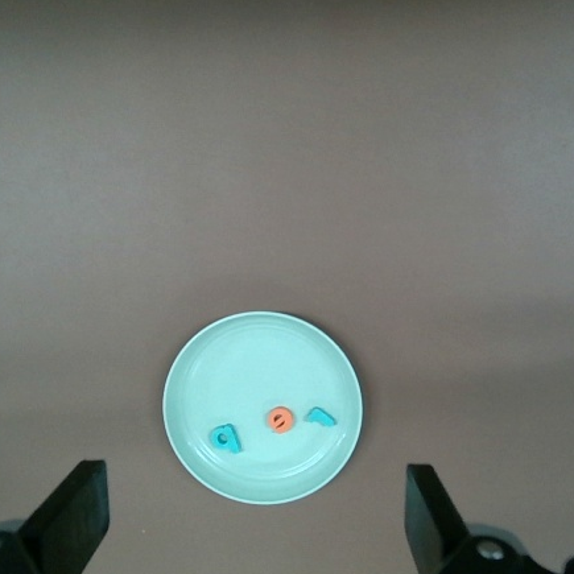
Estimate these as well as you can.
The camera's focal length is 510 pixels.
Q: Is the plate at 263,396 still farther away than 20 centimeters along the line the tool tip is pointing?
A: yep
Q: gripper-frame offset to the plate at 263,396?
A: left by 1.8 centimeters, down by 9.0 centimeters, forward by 35.1 centimeters
